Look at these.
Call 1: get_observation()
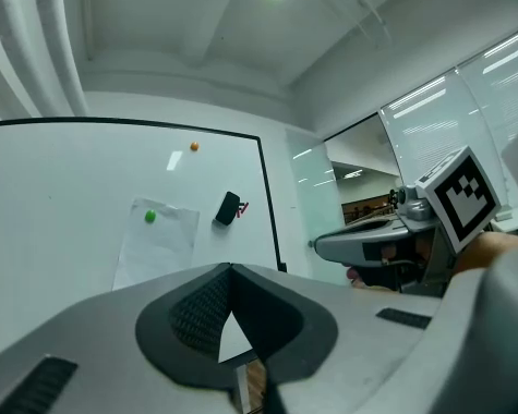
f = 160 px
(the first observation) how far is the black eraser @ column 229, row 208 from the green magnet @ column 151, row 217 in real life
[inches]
10.0
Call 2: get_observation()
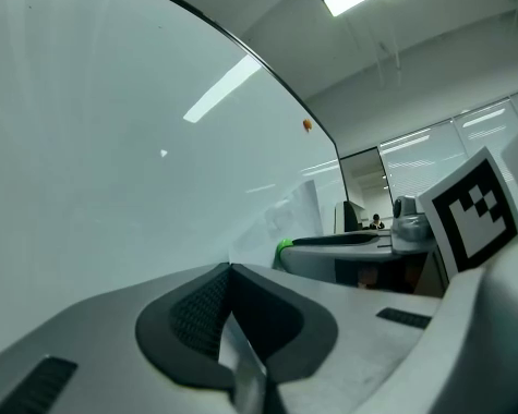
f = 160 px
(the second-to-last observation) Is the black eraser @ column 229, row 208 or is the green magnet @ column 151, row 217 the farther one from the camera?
black eraser
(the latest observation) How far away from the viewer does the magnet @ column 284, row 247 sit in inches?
7.2
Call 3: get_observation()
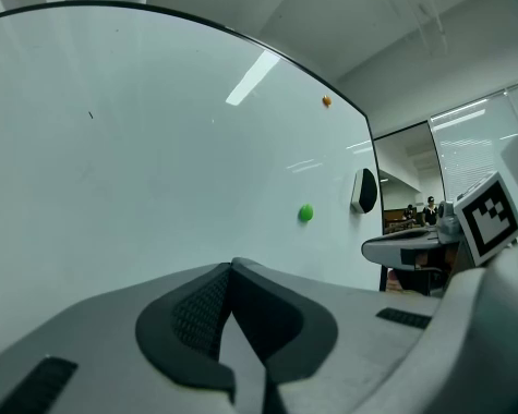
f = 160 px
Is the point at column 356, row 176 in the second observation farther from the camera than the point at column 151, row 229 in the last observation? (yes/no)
yes
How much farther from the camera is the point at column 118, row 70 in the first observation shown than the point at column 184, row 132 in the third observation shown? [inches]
28.9
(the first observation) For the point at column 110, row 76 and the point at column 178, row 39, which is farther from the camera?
point at column 178, row 39
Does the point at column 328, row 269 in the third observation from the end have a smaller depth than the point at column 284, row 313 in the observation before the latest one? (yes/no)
no
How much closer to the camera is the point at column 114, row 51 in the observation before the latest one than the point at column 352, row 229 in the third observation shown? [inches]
13.2
